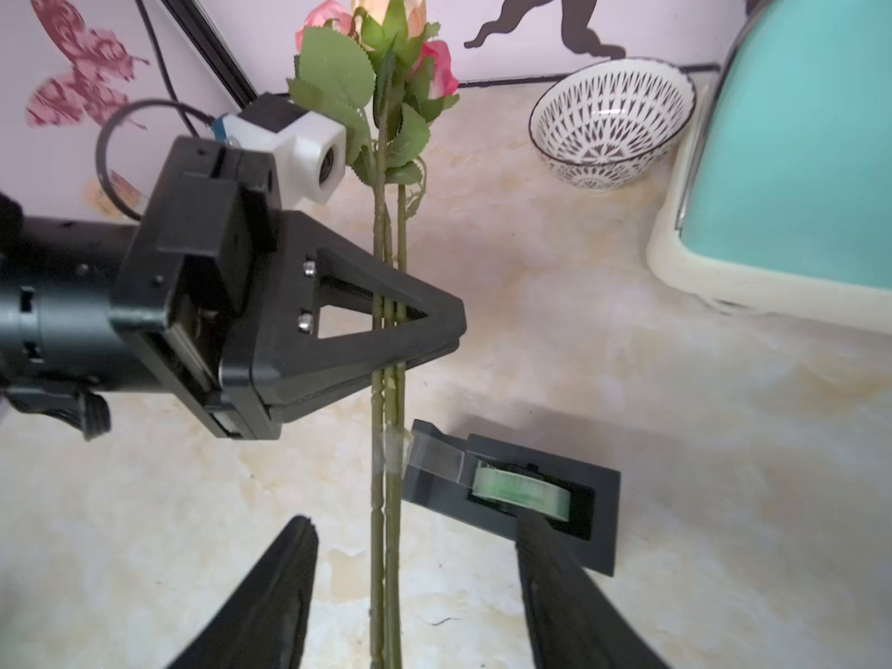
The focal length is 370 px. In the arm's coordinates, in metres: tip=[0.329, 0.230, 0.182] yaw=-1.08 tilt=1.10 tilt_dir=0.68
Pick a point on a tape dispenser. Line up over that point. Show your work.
Tape dispenser: at (595, 503)
Where the gripper would land: (513, 572)
Error right in the image ≈ 0.050 m
Error up in the image ≈ 0.023 m
Image right, in the arm's axes = (cos(yaw), sin(yaw)) = (cos(-1.08), sin(-1.08)) = (0.471, -0.882)
Image up, in the arm's axes = (-sin(yaw), cos(yaw)) = (0.882, 0.471)
Move = error right * image right + error up * image up = 0.050 * (0.471, -0.882) + 0.023 * (0.882, 0.471) = (0.044, -0.033) m
Goal = tip + move = (0.329, 0.230) + (0.044, -0.033) = (0.373, 0.197) m
Distance to move = sqrt(0.044^2 + (-0.033)^2) = 0.055 m
Lined up already (within 0.02 m)? 0.055 >= 0.02, so no
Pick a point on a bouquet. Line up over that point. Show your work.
Bouquet: at (405, 137)
Where the gripper would land: (513, 572)
Error right in the image ≈ -0.011 m
Error up in the image ≈ 0.184 m
Image right, in the arm's axes = (cos(yaw), sin(yaw)) = (cos(-1.08), sin(-1.08)) = (0.471, -0.882)
Image up, in the arm's axes = (-sin(yaw), cos(yaw)) = (0.882, 0.471)
Move = error right * image right + error up * image up = -0.011 * (0.471, -0.882) + 0.184 * (0.882, 0.471) = (0.157, 0.096) m
Goal = tip + move = (0.329, 0.230) + (0.157, 0.096) = (0.486, 0.326) m
Distance to move = sqrt(0.157^2 + 0.096^2) = 0.184 m
Lined up already (within 0.02 m)? 0.184 >= 0.02, so no
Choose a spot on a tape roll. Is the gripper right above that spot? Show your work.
Tape roll: at (521, 491)
Where the gripper would land: (513, 572)
Error right in the image ≈ 0.018 m
Error up in the image ≈ 0.027 m
Image right, in the arm's axes = (cos(yaw), sin(yaw)) = (cos(-1.08), sin(-1.08)) = (0.471, -0.882)
Image up, in the arm's axes = (-sin(yaw), cos(yaw)) = (0.882, 0.471)
Move = error right * image right + error up * image up = 0.018 * (0.471, -0.882) + 0.027 * (0.882, 0.471) = (0.032, -0.003) m
Goal = tip + move = (0.329, 0.230) + (0.032, -0.003) = (0.361, 0.227) m
Distance to move = sqrt(0.032^2 + (-0.003)^2) = 0.032 m
Lined up (within 0.02 m)? 0.032 >= 0.02, so no
